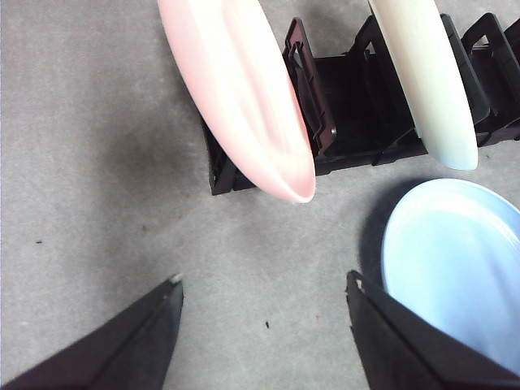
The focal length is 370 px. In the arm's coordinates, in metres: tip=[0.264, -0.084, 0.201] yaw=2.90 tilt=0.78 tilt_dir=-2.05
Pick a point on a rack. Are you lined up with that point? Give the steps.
Rack: at (349, 93)
Going straight down, the gripper lands at: (216, 322)
Error right in the picture: about 0.121 m
Error up in the picture: about 0.216 m
Picture right, in the arm's axes = (cos(yaw), sin(yaw)) = (cos(2.90), sin(2.90)) = (-0.971, 0.239)
Picture up, in the arm's axes = (-sin(yaw), cos(yaw)) = (-0.239, -0.971)
Move = error right * picture right + error up * picture up = 0.121 * (-0.971, 0.239) + 0.216 * (-0.239, -0.971) = (-0.169, -0.181) m
New position = tip + move = (0.264, -0.084) + (-0.169, -0.181) = (0.095, -0.265) m
Distance to move = sqrt((-0.169)^2 + (-0.181)^2) = 0.248 m
Lined up (within 0.02 m)? 0.248 >= 0.02, so no
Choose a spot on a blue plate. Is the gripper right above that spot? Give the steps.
Blue plate: at (452, 239)
Going straight down, the gripper lands at: (216, 322)
Error right in the picture: about 0.225 m
Error up in the picture: about 0.077 m
Picture right, in the arm's axes = (cos(yaw), sin(yaw)) = (cos(2.90), sin(2.90)) = (-0.971, 0.239)
Picture up, in the arm's axes = (-sin(yaw), cos(yaw)) = (-0.239, -0.971)
Move = error right * picture right + error up * picture up = 0.225 * (-0.971, 0.239) + 0.077 * (-0.239, -0.971) = (-0.237, -0.021) m
New position = tip + move = (0.264, -0.084) + (-0.237, -0.021) = (0.027, -0.105) m
Distance to move = sqrt((-0.237)^2 + (-0.021)^2) = 0.238 m
Lined up (within 0.02 m)? 0.238 >= 0.02, so no
